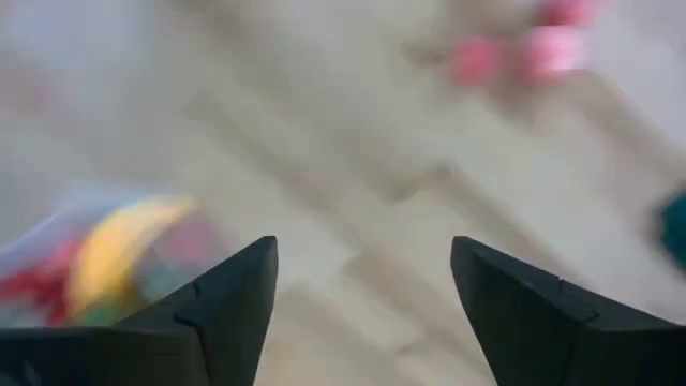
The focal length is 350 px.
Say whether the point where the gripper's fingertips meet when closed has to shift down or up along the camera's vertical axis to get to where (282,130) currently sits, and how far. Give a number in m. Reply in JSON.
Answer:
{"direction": "up", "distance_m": 0.060}

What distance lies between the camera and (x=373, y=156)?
23.5cm

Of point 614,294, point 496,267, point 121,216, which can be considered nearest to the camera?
point 496,267

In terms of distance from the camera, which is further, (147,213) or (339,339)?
(339,339)

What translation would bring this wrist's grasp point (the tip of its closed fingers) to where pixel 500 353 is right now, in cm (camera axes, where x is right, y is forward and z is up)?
(2.7, -2.6, -2.0)

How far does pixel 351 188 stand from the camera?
9.41 inches

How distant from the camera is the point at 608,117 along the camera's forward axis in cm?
22.3

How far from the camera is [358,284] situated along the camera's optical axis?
9.75 inches

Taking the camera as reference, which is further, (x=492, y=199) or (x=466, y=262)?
(x=492, y=199)

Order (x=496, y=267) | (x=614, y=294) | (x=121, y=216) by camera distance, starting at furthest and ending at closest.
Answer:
(x=614, y=294)
(x=121, y=216)
(x=496, y=267)

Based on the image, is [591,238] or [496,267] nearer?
[496,267]

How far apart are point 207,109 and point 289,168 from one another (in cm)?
6.9

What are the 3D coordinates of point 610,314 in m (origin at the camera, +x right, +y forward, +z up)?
(0.048, 0.061, -0.022)

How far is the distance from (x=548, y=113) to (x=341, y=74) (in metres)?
0.137

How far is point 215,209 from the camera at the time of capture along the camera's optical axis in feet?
0.809

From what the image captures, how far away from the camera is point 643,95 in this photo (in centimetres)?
22.0

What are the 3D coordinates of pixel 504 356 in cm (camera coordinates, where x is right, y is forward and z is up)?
(3.8, 8.1, -3.9)

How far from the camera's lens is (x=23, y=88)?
0.798ft

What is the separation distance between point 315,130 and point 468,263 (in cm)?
16.0

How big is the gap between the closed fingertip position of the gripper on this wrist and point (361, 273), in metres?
0.143

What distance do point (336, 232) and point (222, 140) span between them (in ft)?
0.329

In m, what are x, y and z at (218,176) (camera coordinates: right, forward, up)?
(-0.087, 0.243, 0.011)

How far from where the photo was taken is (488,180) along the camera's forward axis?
0.764 feet

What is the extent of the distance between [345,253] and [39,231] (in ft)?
0.748

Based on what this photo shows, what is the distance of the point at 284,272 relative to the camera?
250mm

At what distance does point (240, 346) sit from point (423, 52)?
20.8 centimetres

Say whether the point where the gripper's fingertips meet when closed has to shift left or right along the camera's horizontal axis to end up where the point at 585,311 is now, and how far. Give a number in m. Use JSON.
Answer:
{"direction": "right", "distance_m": 0.033}
